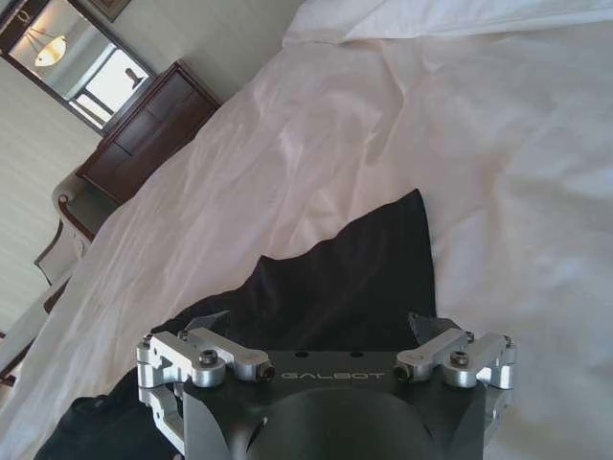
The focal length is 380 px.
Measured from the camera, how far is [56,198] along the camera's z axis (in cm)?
265.8

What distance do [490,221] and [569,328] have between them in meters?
0.08

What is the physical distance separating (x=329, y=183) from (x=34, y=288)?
422.7cm

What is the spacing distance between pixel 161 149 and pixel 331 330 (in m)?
2.93

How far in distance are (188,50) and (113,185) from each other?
1.27 m

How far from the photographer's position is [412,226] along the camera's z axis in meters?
0.29

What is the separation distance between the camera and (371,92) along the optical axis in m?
0.53

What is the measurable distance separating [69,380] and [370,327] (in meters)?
0.63

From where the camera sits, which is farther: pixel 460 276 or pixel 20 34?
pixel 20 34

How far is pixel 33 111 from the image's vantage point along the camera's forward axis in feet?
9.90

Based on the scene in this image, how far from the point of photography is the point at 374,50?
0.68 metres

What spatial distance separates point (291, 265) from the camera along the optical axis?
0.39 metres

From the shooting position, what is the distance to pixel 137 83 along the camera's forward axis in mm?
3078

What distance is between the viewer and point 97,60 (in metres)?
2.95

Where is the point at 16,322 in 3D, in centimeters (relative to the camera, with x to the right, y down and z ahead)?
(-277.0, 86.8, 360.5)

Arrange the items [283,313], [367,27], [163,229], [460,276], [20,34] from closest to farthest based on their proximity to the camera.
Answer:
[460,276] → [283,313] → [367,27] → [163,229] → [20,34]

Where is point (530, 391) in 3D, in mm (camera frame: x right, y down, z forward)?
(111, 77, 180)

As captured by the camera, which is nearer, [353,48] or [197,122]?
[353,48]

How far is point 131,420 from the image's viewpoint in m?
0.40

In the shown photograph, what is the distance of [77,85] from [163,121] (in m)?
0.86

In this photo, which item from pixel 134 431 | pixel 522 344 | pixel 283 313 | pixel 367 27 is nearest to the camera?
pixel 522 344

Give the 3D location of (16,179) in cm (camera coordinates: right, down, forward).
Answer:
(-246.7, -46.3, 321.0)

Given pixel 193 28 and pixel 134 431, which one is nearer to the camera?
pixel 134 431
